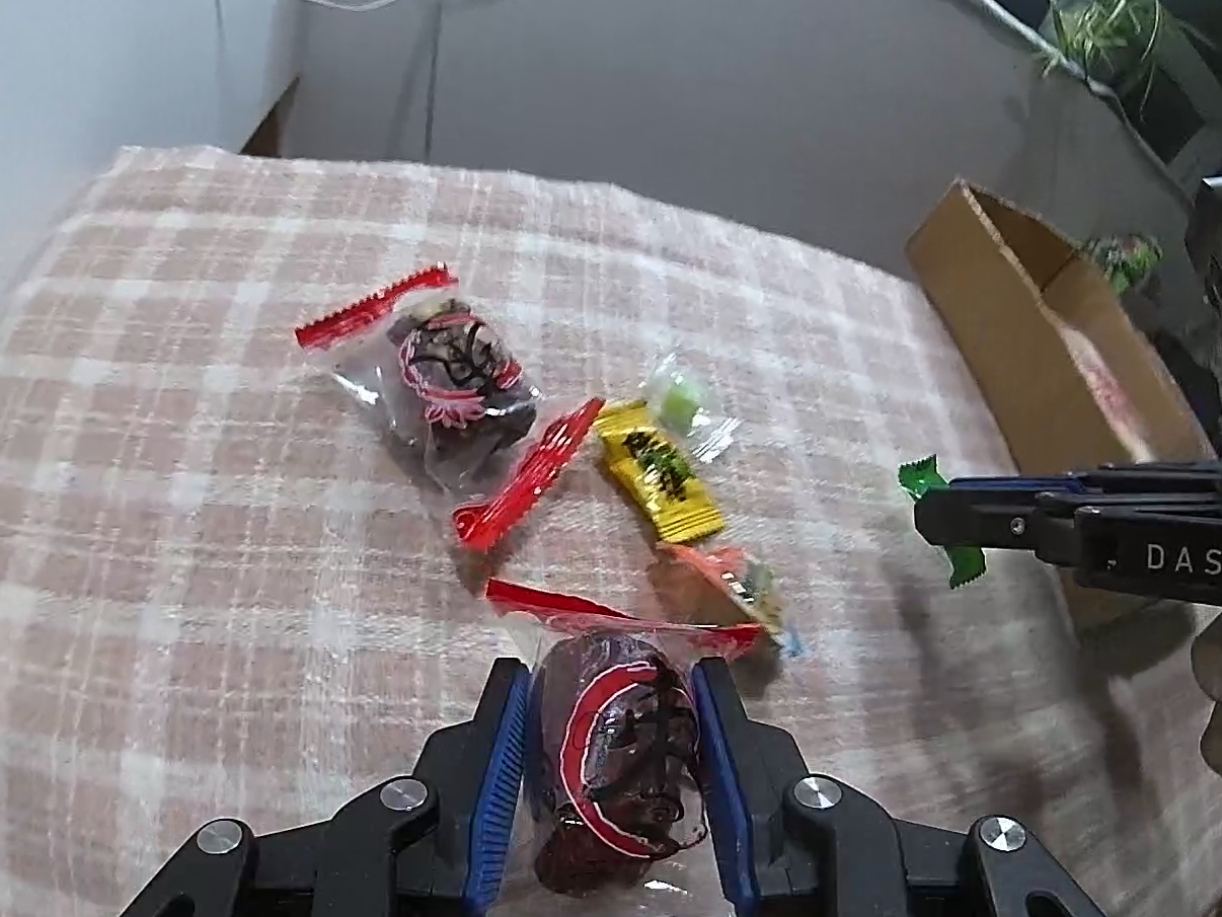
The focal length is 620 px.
To put the green packet at (917,479) on the opposite side of the yellow packet at (641,457) in the camera's view, should it be moved left or right?
Left

In image coordinates where x increases rightward, what sign, positive or negative, does the horizontal displacement from the green packet at (917,479) to the yellow packet at (641,457) have?
Negative

